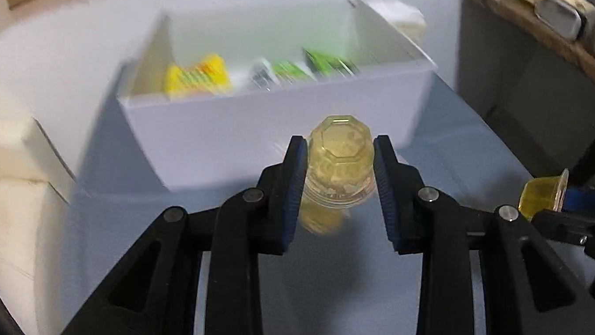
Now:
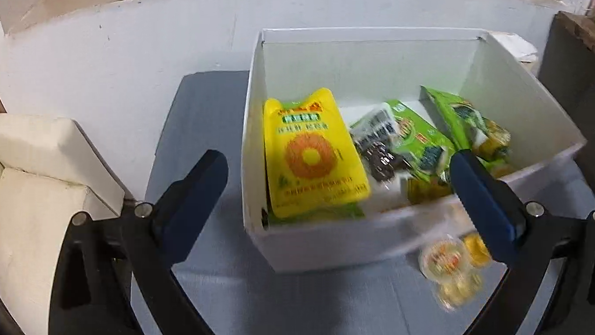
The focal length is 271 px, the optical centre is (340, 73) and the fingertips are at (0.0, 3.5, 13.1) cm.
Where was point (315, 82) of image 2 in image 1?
[208, 50]
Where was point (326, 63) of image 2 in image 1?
[215, 33]
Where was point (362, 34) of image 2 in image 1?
[241, 7]
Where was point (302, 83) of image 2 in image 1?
[198, 52]
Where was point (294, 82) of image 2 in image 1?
[191, 50]
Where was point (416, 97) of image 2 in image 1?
[301, 58]
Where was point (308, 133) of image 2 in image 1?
[197, 86]
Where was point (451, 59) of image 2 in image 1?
[327, 23]
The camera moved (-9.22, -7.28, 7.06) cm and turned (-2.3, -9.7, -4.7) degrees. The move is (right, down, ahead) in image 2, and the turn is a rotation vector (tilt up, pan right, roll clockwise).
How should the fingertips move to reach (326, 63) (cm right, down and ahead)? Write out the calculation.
Match in image 1: (215, 33)
Lens distortion: too large to triangulate
Depth: about 30.3 cm
Right of the camera = (x - centre x) * depth / focal length = (326 - 340) * 30.3 / 271 = -1.6 cm
Down from the camera = (y - centre y) * depth / focal length = (63 - 73) * 30.3 / 271 = -1.1 cm
Offset = (right, down, depth) - fingertips = (-1.6, -1.1, 30.3) - (0.0, 3.5, 13.1) = (-1.6, -4.6, 17.2) cm
Between the fingers? no
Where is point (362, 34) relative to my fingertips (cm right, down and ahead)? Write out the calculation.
Match in image 1: (241, 7)
Lens distortion: too large to triangulate
Depth: about 29.2 cm
Right of the camera = (x - centre x) * depth / focal length = (362 - 340) * 29.2 / 271 = 2.4 cm
Down from the camera = (y - centre y) * depth / focal length = (34 - 73) * 29.2 / 271 = -4.2 cm
Offset = (right, down, depth) - fingertips = (2.4, -4.2, 29.2) - (0.0, 3.5, 13.1) = (2.4, -7.7, 16.1) cm
Between the fingers? no
